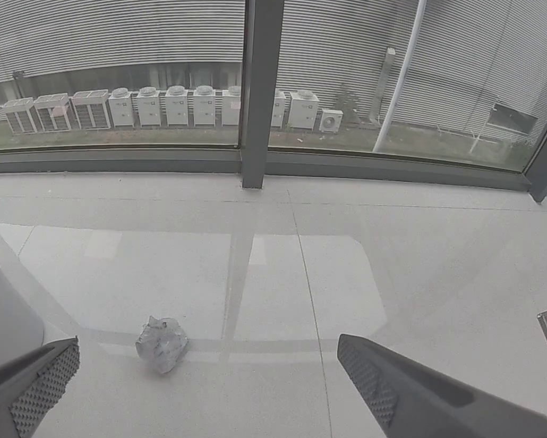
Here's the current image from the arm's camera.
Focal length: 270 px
How much distance separates the camera from the spot at (310, 84)?
Answer:
approx. 830 millimeters
Taking depth into account, what's the distance between the spot at (310, 84) and the spot at (376, 83)?
Answer:
approx. 227 millimeters
Compare the spot at (376, 83) with the spot at (169, 390): which one is closer to the camera?
Answer:
the spot at (169, 390)
How much is the distance from the spot at (169, 390) to the spot at (114, 339)?
Answer:
approx. 159 millimeters
What's nearer the camera in this picture, the spot at (236, 28) or the spot at (21, 347)?
Answer:
the spot at (21, 347)
